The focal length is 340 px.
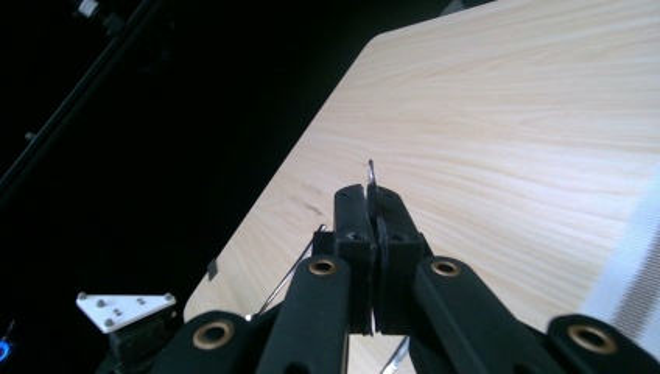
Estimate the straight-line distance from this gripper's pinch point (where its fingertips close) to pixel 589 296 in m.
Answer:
0.168

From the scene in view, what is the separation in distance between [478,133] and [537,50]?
0.099m

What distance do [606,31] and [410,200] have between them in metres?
0.213

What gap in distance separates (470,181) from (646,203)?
0.116m

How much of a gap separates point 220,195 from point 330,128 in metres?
0.735

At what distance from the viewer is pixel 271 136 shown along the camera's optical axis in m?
1.191

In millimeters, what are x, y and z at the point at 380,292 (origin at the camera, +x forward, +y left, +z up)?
(80, -12, -25)

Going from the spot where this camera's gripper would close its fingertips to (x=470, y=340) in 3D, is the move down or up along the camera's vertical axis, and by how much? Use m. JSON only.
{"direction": "down", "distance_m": 0.017}

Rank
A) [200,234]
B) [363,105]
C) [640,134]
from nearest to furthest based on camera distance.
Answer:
[640,134] < [363,105] < [200,234]

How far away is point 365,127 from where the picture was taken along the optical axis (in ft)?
1.557

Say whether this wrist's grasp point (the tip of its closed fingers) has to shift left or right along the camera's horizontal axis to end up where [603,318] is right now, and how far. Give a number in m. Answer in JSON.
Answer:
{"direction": "right", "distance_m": 0.138}

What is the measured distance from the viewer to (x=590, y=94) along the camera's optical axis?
0.842 ft

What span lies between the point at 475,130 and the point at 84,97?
3.270 feet

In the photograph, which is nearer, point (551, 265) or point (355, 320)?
point (355, 320)

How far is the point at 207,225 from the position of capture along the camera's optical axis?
1167 mm

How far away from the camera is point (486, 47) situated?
0.378 meters

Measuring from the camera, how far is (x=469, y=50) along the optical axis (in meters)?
0.398

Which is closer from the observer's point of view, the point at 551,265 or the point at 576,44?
the point at 551,265

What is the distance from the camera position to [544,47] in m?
0.317

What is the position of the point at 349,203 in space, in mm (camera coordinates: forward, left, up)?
(102, -6, -5)

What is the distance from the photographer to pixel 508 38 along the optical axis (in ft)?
1.182

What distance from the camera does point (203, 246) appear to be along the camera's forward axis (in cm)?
117.1

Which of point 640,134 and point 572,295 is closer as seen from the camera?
point 572,295

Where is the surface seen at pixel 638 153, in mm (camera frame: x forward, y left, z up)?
(211, -195, 21)

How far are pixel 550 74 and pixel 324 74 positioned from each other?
99.2cm

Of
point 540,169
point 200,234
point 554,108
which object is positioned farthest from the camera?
point 200,234

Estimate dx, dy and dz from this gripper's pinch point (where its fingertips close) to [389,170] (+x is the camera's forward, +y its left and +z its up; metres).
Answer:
(0.269, -0.059, 0.025)
